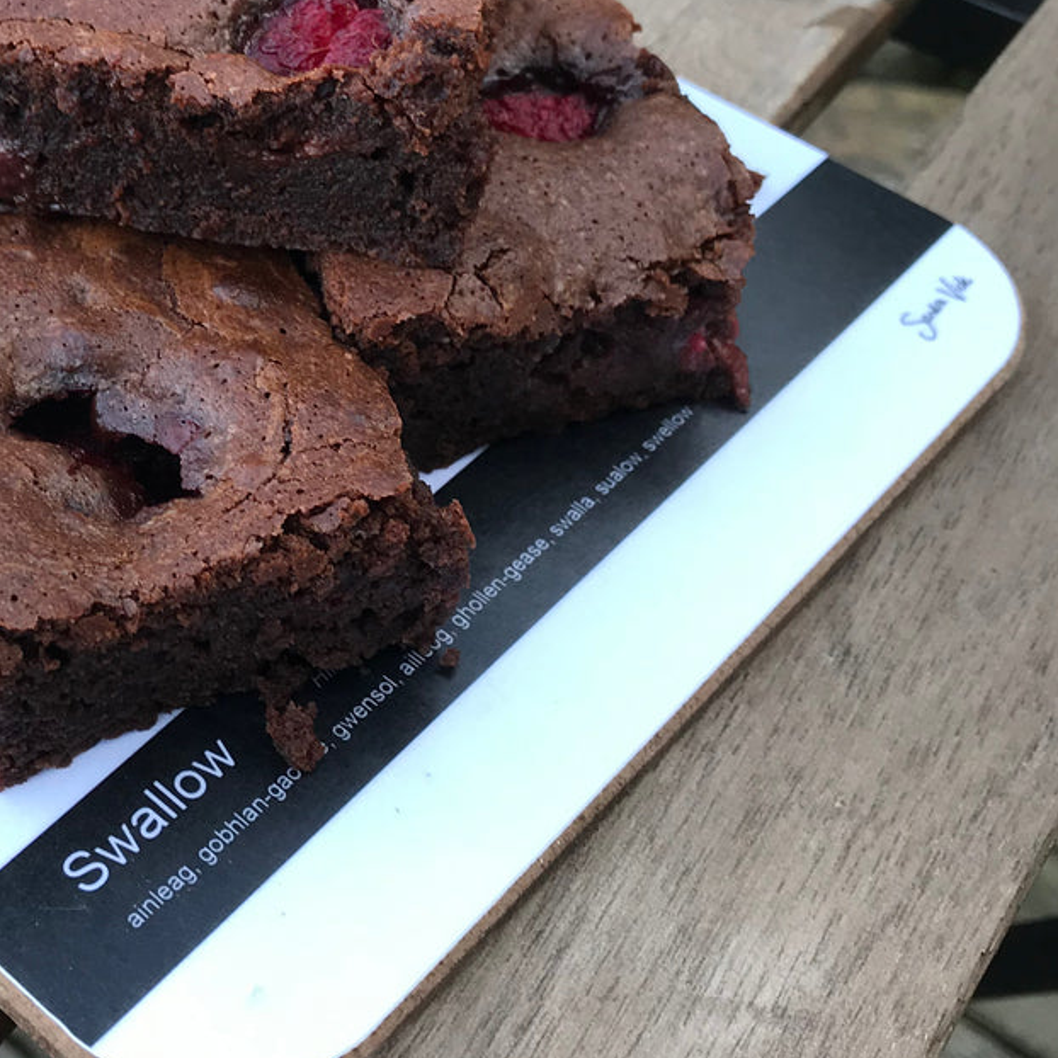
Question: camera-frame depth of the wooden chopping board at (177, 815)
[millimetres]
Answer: Approximately 308 millimetres.

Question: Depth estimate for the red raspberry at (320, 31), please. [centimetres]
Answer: About 32 centimetres.

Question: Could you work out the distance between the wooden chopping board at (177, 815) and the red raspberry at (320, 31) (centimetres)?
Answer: Somewhere around 9 centimetres.

